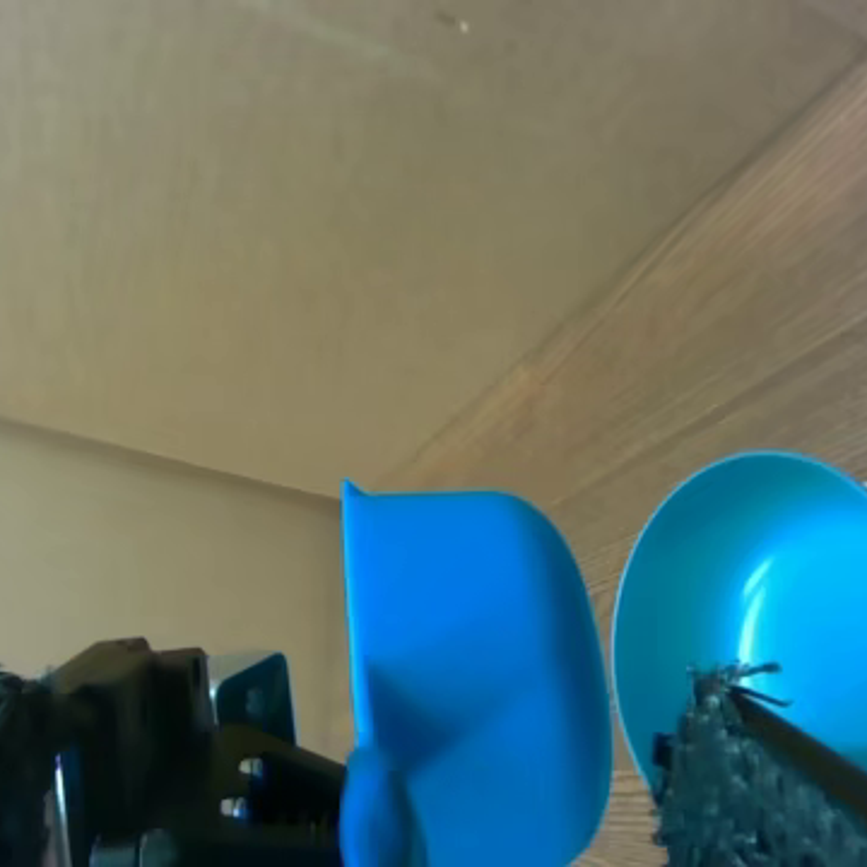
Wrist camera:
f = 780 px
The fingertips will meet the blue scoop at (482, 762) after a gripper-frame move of 19 mm to the right, 38 mm down and 28 mm forward.
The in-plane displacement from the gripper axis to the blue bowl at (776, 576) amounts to 198 mm to the right and 154 mm down.
